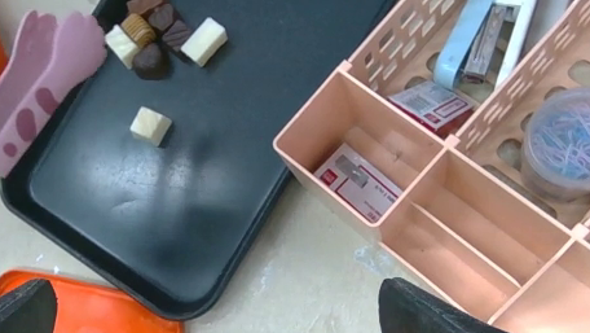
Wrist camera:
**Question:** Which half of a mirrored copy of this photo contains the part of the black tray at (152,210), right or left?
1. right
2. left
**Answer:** 1. right

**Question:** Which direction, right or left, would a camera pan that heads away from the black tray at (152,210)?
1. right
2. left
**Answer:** 1. right

